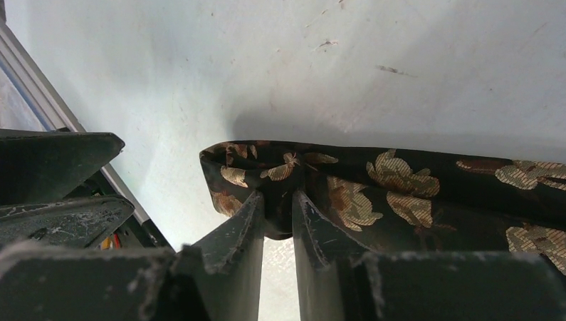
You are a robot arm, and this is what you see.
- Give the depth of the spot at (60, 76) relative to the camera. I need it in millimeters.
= 318
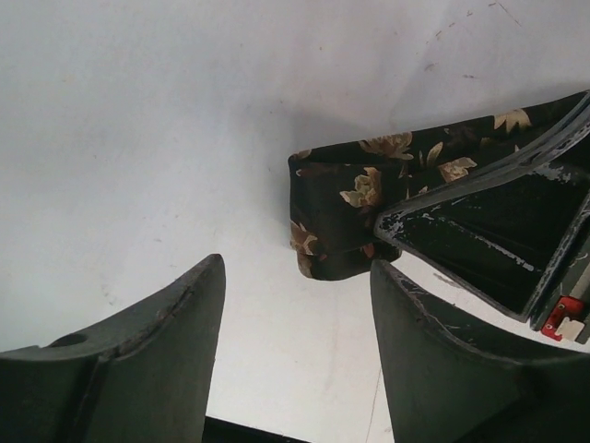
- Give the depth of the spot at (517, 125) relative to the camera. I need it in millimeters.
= 261
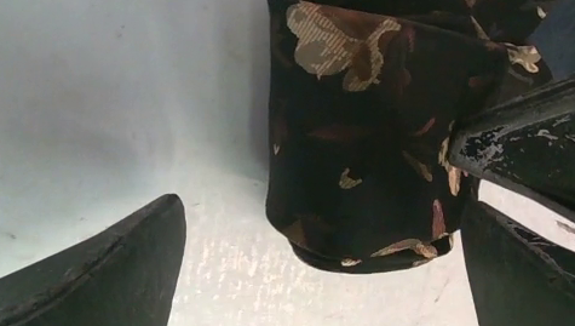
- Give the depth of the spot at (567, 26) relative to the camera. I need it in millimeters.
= 220
